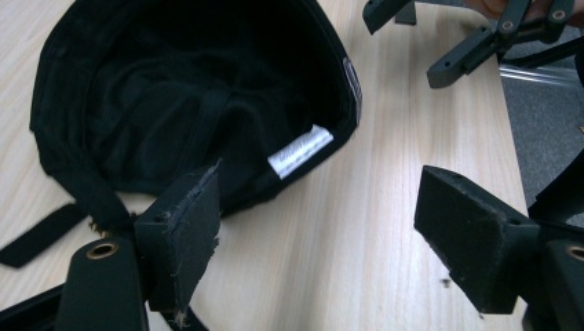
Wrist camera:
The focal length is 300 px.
The true length of the white label @ (295, 155), not its pixel size, is 32mm.
The range from the camera to the white label @ (295, 155) is 144mm.
